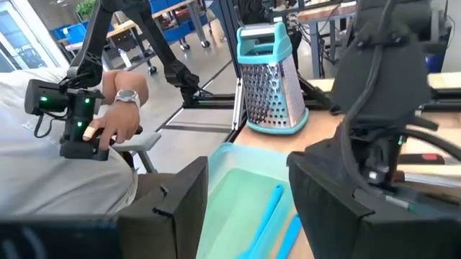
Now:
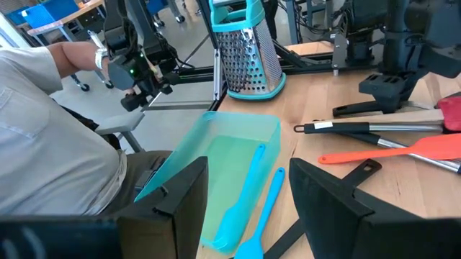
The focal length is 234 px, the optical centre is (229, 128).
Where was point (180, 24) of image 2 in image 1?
[204, 49]
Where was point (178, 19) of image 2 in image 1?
[203, 43]
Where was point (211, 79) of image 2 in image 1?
[231, 107]
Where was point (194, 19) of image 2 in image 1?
[219, 44]
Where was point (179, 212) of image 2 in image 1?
on the gripper
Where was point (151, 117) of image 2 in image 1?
[167, 136]
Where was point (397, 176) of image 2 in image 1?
hidden
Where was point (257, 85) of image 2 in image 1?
[278, 120]
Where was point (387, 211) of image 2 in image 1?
on the gripper
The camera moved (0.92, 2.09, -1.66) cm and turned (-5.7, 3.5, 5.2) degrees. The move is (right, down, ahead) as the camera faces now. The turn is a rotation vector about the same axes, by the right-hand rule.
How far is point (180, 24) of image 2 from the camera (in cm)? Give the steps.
Same point in image 1: (204, 49)
Lens distortion: small
Corrected for the turn = (204, 49) rotated by (5.7, -3.5, -5.2) degrees = (180, 25)
Parallax in y = 25 - 24 = 1 px, too small to triangulate
Depth: about 484.8 cm
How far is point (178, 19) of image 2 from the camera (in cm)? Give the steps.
Same point in image 1: (203, 43)
Lens distortion: small
Corrected for the turn = (203, 43) rotated by (5.7, -3.5, -5.2) degrees = (178, 18)
Parallax in y = 18 - 19 = -1 px, too small to triangulate
Depth: about 472.4 cm
